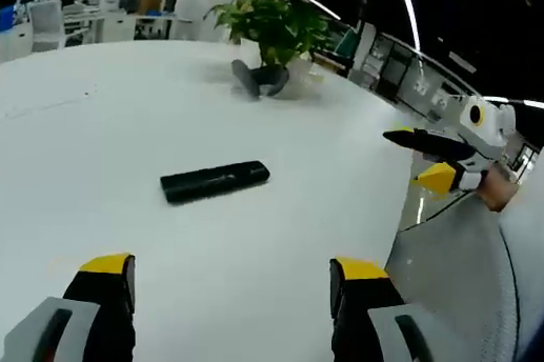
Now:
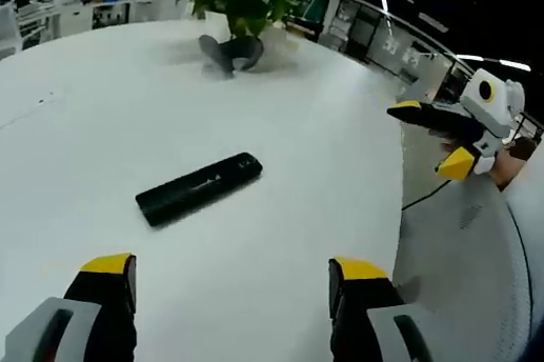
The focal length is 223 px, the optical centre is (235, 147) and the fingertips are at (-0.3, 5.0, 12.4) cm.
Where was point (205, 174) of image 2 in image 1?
[220, 171]
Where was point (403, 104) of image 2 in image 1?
[398, 129]
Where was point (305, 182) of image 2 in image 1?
[307, 193]
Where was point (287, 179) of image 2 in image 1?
[293, 188]
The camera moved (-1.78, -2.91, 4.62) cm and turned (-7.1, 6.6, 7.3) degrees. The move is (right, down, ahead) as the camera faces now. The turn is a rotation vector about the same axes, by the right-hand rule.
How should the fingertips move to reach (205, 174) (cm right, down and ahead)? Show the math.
Match in image 1: (220, 171)
Lens distortion: small
With the camera's turn undone = (220, 171) rotated by (7.1, -6.6, -7.3) degrees = (196, 147)
Shift in y = 147 − 174 = -27 px
Pixels from centre = 147 − 147 = 0 px
Depth = (focal length × move down − pixels from centre × move ahead) / shift = (223 × (-2.91) − 0 × 4.62) / (-27) = (-648.93 − 0) / (-27) = -648.93 / (-27) = 24.0 cm
Right of the camera = (x − centre x) × depth / focal length = (205 − 235) × 24.0 / 223 = -3.2 cm
Down from the camera = (y − centre y) × depth / focal length = (174 − 147) × 24.0 / 223 = 2.9 cm
From the fingertips = (right, down, depth) − fingertips = (-3.2, 2.9, 24.0) − (-0.3, 5.0, 12.4) = (-2.9, -2.1, 11.6) cm
Would closing now pinch that exact spot? no
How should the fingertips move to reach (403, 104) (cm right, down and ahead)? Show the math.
Match in image 1: (398, 129)
Lens distortion: too large to triangulate
Estimated depth ≈ 21.4 cm
Right of the camera ≈ 20.7 cm
Down from the camera ≈ -5.4 cm
From the fingertips = (right, down, depth) − fingertips = (20.7, -5.4, 21.4) − (-0.3, 5.0, 12.4) = (21.0, -10.4, 9.0) cm
Would closing now pinch that exact spot? no
